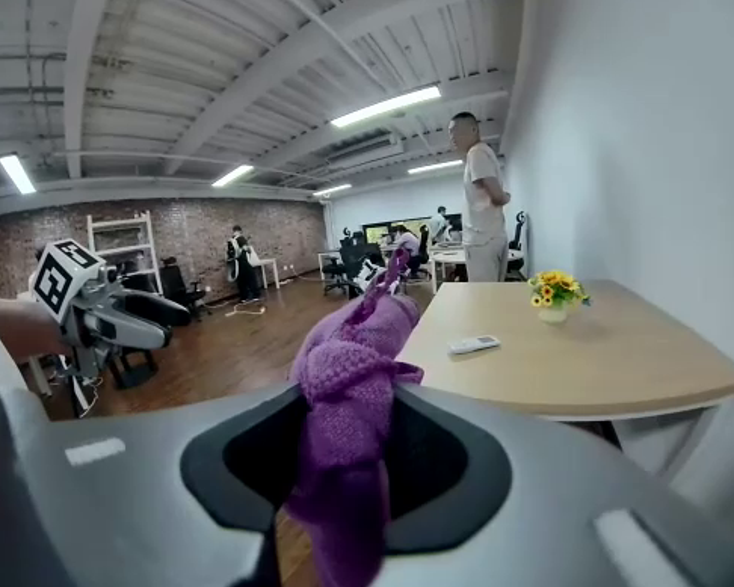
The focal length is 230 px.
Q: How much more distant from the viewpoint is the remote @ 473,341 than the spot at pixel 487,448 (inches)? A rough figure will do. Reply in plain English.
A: About 22 inches further away.
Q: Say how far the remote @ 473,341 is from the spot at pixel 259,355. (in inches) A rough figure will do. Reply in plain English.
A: My estimate is 79 inches.
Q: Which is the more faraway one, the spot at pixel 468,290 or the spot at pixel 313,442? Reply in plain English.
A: That's the spot at pixel 468,290.
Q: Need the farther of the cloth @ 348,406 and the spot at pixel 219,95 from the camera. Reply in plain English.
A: I'd go with the spot at pixel 219,95.
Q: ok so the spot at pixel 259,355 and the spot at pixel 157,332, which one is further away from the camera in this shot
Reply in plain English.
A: Looks like the spot at pixel 259,355.
